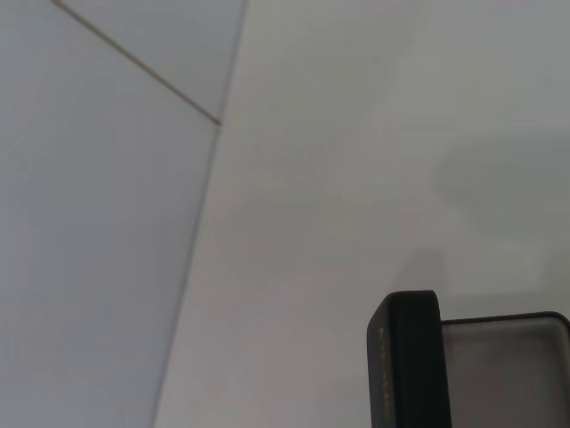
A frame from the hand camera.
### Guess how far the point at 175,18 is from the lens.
43.2 cm.

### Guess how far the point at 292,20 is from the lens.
46.2 cm.

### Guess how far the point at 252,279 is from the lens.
37.4 cm.

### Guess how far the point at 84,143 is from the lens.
35.4 cm.

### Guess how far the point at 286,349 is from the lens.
33.6 cm.

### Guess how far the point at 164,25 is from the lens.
42.2 cm.

